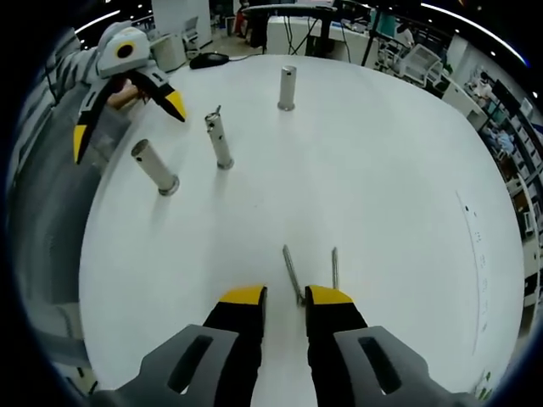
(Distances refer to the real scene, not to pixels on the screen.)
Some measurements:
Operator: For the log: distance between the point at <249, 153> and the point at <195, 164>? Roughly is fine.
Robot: 6 centimeters
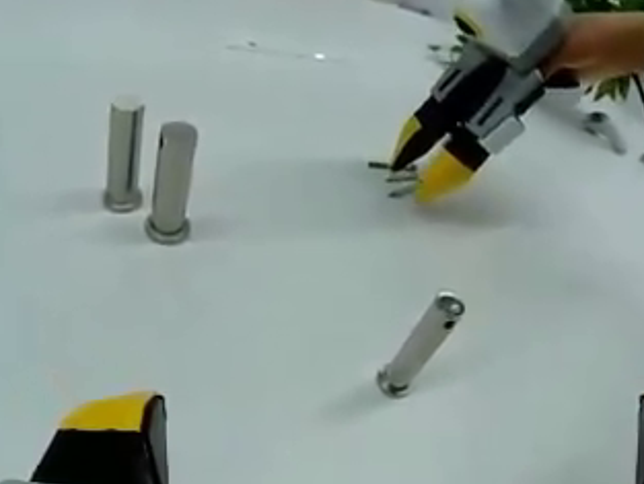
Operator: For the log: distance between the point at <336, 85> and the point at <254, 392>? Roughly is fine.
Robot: 40 centimeters
